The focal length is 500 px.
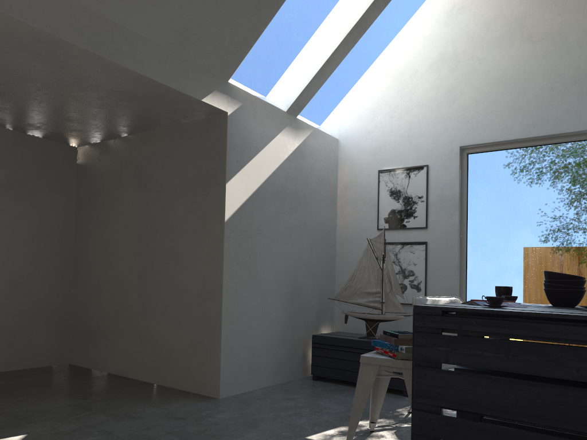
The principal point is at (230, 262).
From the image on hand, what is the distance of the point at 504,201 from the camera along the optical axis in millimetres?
4256

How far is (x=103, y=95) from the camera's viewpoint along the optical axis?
348 centimetres

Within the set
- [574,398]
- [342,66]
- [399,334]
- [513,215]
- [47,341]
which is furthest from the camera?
[342,66]

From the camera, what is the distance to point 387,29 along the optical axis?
1213 centimetres

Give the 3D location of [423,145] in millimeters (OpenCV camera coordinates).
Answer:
(1779, -1075, 4608)

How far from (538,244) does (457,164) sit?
3.08 feet

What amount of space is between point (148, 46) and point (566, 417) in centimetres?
290

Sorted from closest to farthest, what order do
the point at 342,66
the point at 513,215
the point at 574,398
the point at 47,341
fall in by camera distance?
the point at 574,398
the point at 513,215
the point at 47,341
the point at 342,66

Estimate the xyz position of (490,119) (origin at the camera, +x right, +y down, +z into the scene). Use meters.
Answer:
(2.22, -1.22, 4.27)

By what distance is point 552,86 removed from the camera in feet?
13.1

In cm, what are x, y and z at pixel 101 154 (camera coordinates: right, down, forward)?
(-121, -101, 470)

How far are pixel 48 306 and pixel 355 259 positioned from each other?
300 centimetres

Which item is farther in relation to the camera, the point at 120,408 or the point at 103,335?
the point at 103,335

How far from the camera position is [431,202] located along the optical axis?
4540 mm

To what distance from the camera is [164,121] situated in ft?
13.2

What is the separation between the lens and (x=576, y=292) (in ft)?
9.40

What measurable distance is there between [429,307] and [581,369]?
60cm

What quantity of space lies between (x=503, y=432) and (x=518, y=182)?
9.39 ft

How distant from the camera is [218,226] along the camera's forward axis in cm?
375

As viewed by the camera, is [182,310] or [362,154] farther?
[362,154]

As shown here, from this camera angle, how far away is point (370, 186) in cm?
492

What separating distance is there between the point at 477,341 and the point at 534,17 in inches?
133

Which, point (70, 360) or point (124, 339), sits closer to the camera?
point (124, 339)
